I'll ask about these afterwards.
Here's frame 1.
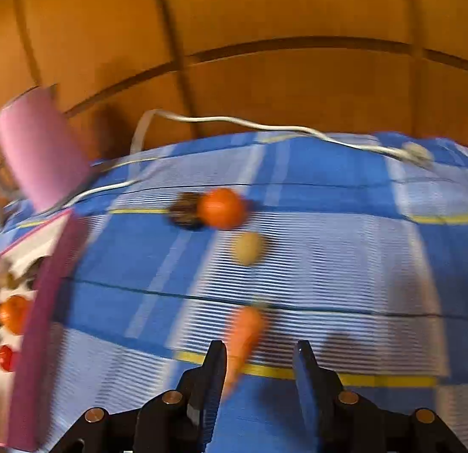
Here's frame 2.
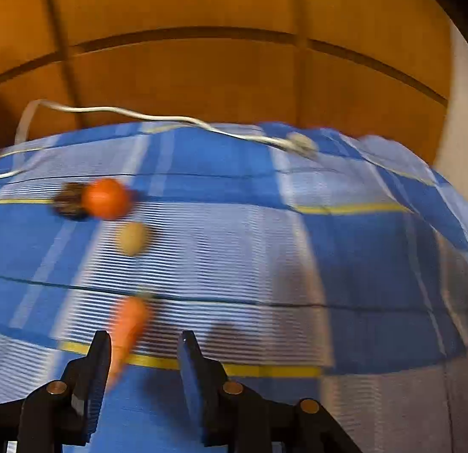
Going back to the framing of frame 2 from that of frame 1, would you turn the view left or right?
right
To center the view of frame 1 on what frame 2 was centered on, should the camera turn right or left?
right
